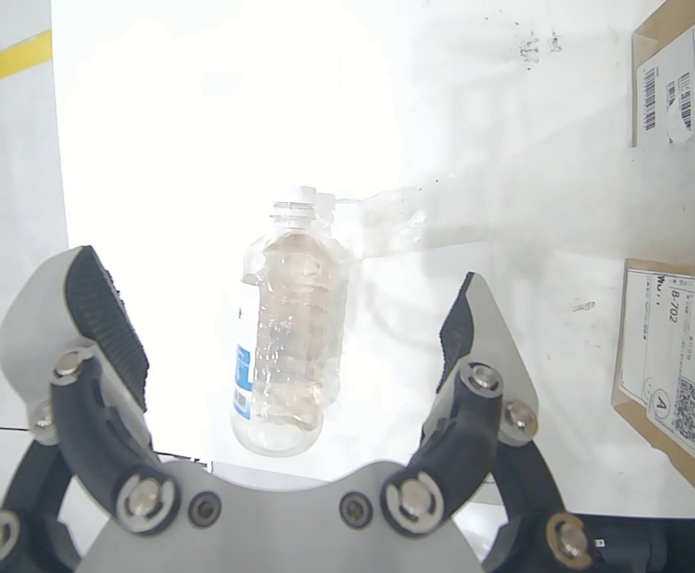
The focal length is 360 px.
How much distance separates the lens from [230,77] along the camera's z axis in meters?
0.258

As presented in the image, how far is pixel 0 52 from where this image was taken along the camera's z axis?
94.0 cm

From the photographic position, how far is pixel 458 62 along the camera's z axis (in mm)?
238

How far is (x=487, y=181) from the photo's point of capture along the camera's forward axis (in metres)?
0.248

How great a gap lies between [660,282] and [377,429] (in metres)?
0.198

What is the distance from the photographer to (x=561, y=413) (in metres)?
0.266

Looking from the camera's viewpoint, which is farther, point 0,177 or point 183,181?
point 0,177

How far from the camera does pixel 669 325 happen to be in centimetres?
19.6

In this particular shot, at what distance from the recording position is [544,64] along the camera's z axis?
0.232 meters

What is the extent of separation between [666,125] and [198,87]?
307 mm

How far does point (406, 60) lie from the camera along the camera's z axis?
24.1 centimetres

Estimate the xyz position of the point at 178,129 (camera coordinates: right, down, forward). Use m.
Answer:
(-0.141, -0.132, 0.270)

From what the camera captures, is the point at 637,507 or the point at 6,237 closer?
the point at 637,507

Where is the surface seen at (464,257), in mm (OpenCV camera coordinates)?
(80, -20, 259)

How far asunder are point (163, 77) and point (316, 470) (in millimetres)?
355

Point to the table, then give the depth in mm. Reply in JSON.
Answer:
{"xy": [266, 13], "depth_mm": 247}

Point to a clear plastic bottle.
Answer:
(291, 348)

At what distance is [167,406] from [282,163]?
0.244 m
